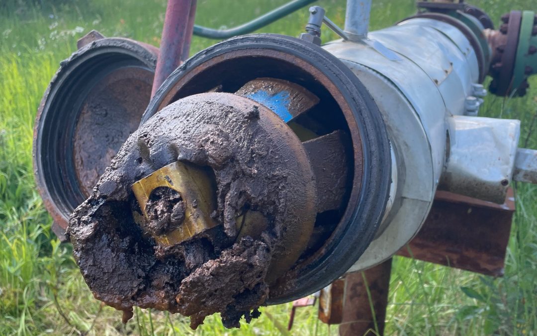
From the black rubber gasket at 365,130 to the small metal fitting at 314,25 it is 1.1 ft.
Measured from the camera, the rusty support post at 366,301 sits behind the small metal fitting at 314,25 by 1.4 ft.
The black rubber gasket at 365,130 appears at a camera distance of 4.0 ft.
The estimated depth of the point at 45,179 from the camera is 5.9 ft.
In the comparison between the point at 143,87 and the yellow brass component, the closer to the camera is the yellow brass component.
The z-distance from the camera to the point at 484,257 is 5.6 ft.
